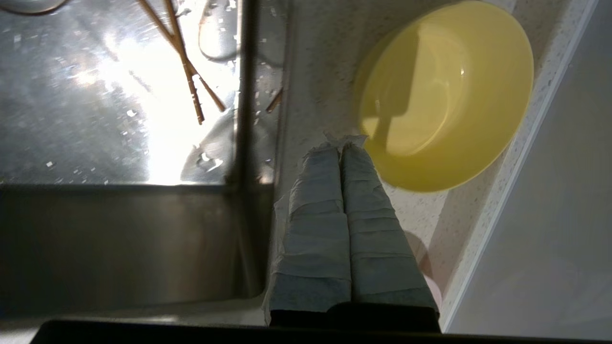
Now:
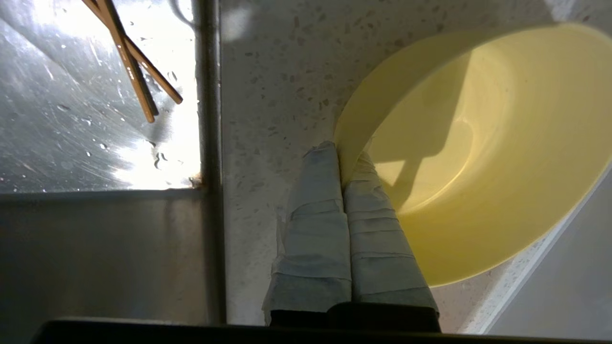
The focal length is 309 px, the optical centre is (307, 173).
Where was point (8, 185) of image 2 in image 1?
[79, 177]
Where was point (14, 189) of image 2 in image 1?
[83, 180]
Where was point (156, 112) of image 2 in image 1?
[203, 118]
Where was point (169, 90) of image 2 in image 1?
[215, 100]
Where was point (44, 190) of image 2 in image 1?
[105, 182]
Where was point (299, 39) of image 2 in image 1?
[339, 40]
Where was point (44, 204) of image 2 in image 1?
[105, 194]
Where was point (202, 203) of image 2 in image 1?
[234, 197]
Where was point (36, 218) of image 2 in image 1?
[99, 204]
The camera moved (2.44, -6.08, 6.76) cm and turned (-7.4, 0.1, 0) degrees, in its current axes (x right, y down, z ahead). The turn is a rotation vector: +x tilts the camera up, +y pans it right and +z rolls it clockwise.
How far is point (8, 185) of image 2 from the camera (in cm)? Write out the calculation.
Match in image 1: (79, 177)
Lens distortion: small
With the camera's turn undone = (79, 177) rotated by (7.4, -0.1, 0) degrees = (77, 137)
Shift in x = 77 − 8 = 69 px
Pixels from centre = 77 − 307 = -230 px
Depth = (focal length × move right − pixels from centre × move ahead) ÷ shift = (309 × 2.44 − (-230) × 6.76) ÷ 69 = (753.96 − (-1554.8)) ÷ 69 = 2308.76 ÷ 69 = 33.5 cm
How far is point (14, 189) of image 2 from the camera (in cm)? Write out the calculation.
Match in image 1: (83, 180)
Lens distortion: small
With the camera's turn undone = (83, 180) rotated by (7.4, -0.1, 0) degrees = (81, 140)
Shift in x = 81 − 14 = 67 px
Pixels from centre = 81 − 307 = -226 px
Depth = (focal length × move right − pixels from centre × move ahead) ÷ shift = (309 × 2.44 − (-226) × 6.76) ÷ 67 = (753.96 − (-1527.76)) ÷ 67 = 2281.72 ÷ 67 = 34.1 cm
